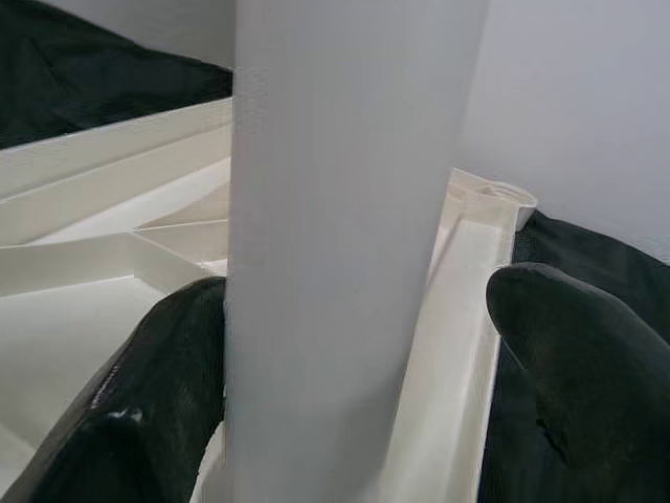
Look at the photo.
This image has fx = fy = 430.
Operator: What is the depth value of pixel 296,333? Round it. Say it as you would aloud.
Robot: three inches
Operator: Straight-line distance, pixel 296,333 to pixel 449,42? Round it. Say it as you would aloud.
Robot: two inches
Operator: Judge whether the leg at pixel 336,240 lies more than 6 inches away from the camera.
Robot: nope
Operator: Can you measure the leg at pixel 336,240 to pixel 175,487? Round it. Say it as you would aloud.
Robot: two inches
Operator: Give the 3D distance separating pixel 324,440 and pixel 349,146. Round it. Say it as you would aloud.
Robot: two inches
Operator: Estimate the distance between the camera and pixel 324,440. Round it. Say it as you would aloud.
Robot: three inches
